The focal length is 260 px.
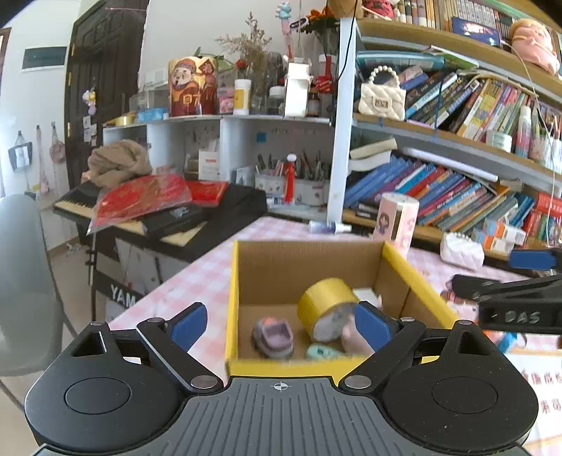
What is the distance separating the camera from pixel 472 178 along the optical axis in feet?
1.932

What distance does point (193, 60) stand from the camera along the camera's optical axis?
0.706m

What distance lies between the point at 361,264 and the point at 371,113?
0.410m

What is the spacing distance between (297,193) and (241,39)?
1.891 ft

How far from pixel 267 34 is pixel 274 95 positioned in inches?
11.12

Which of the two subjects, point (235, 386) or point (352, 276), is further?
point (352, 276)

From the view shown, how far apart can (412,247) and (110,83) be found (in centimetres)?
187.1

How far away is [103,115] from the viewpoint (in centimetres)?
129.5

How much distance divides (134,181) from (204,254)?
53.4cm

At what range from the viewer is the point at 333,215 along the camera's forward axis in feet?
2.333

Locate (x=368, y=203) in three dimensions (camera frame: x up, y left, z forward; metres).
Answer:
(0.109, -0.244, 0.718)

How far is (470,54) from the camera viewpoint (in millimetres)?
443

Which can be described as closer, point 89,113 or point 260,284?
point 260,284

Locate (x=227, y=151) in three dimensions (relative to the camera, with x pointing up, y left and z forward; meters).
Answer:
(0.312, 0.189, 0.853)

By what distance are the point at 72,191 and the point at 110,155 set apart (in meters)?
0.265

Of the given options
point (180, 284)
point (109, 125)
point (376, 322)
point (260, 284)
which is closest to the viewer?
point (376, 322)

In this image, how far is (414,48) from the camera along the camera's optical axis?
1.703ft

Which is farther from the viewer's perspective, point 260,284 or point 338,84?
point 338,84

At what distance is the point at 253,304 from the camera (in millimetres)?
407

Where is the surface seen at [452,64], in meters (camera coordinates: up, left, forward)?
(0.466, -0.445, 0.461)

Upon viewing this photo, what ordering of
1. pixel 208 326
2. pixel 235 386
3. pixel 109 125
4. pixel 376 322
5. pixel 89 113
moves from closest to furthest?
pixel 235 386 < pixel 376 322 < pixel 208 326 < pixel 109 125 < pixel 89 113

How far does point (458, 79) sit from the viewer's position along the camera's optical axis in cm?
48.7

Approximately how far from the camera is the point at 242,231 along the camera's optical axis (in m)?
0.674
